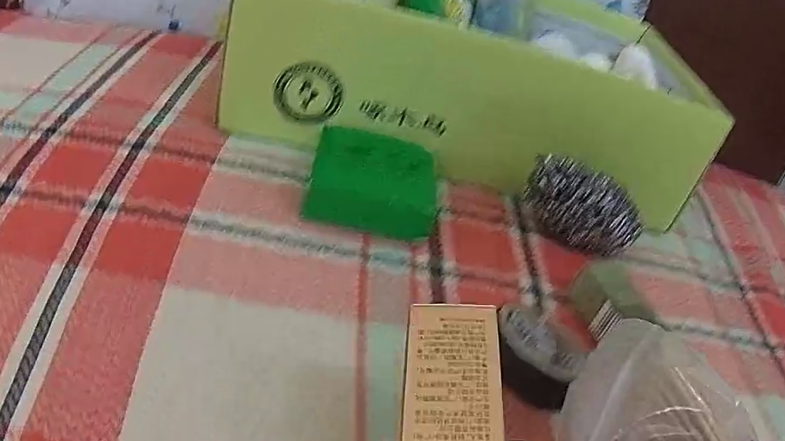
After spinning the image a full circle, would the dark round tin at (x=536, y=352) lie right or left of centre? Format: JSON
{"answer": "right"}
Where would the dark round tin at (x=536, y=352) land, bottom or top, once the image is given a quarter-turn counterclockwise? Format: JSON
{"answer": "top"}
